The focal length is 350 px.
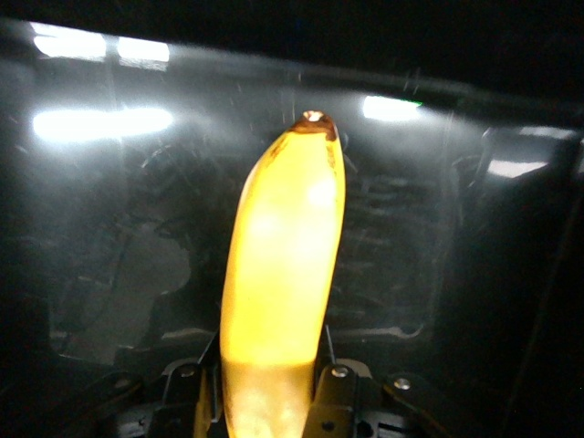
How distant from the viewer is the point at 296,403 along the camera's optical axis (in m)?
0.121

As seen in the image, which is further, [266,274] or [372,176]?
[372,176]

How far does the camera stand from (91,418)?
3.68 inches

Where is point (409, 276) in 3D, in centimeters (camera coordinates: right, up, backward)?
(5.4, -2.5, -16.6)

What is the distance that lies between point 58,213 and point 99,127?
0.145 ft

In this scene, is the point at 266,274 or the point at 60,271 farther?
the point at 60,271

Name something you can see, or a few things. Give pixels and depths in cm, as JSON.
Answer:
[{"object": "banana", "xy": [283, 274], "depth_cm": 11.0}]

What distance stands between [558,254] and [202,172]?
0.167 metres

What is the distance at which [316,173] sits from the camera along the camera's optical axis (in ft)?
0.351

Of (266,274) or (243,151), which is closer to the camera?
(266,274)

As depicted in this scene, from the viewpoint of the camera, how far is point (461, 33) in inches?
5.58

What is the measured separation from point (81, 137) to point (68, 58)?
0.031 meters

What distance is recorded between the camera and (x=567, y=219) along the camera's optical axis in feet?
0.524

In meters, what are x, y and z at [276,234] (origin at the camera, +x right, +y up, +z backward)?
(-0.005, -0.004, -0.107)

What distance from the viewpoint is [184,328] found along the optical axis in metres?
0.171

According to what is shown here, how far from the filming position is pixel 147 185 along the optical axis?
0.509 ft

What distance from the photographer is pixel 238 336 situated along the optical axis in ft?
0.382

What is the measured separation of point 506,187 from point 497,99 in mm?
38
